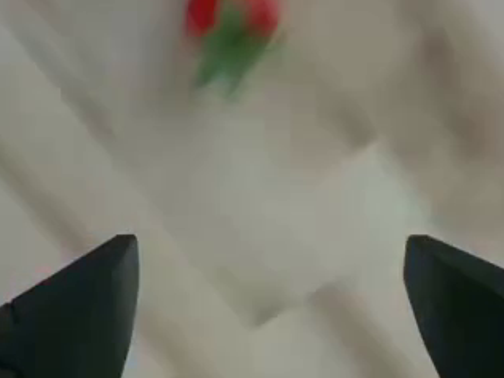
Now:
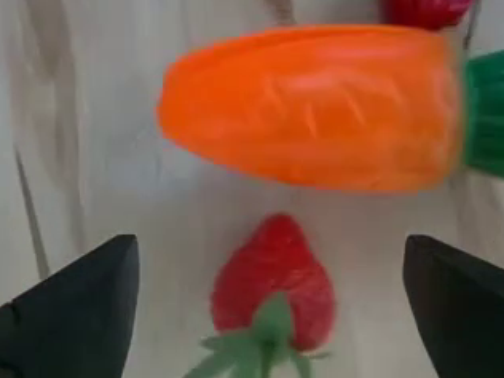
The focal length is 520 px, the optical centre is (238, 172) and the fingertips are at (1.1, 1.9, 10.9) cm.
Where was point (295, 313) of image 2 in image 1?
[246, 2]
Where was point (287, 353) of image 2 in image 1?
[257, 46]
